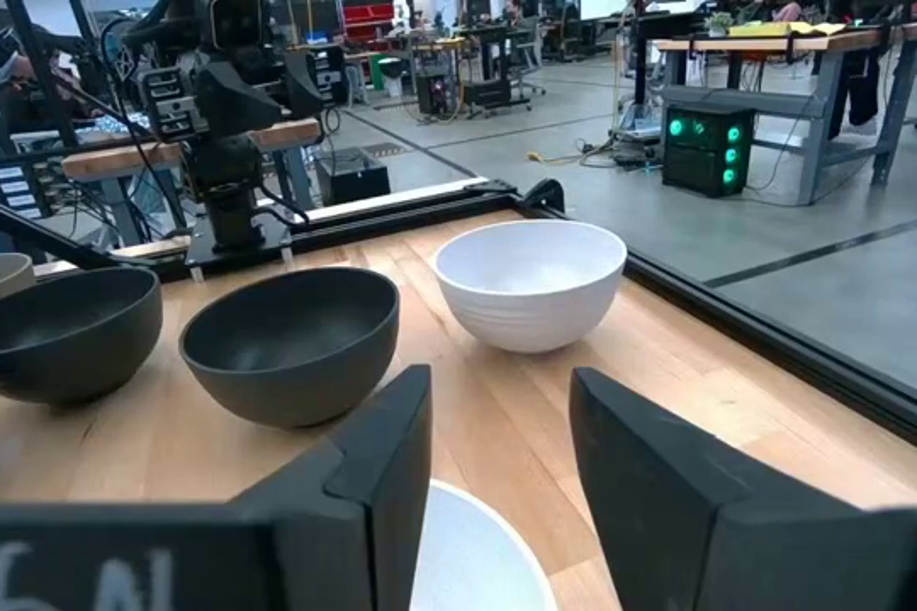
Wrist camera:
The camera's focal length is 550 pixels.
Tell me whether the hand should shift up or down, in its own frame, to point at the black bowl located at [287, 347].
Down.
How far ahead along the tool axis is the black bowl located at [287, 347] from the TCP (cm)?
Around 29.0cm.
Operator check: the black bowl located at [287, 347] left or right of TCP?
Left.
